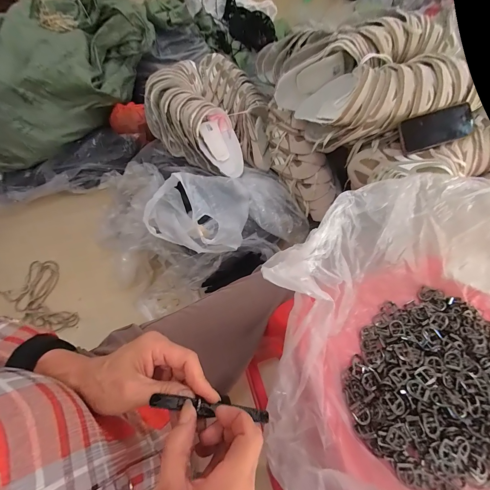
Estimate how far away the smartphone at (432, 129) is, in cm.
58.9
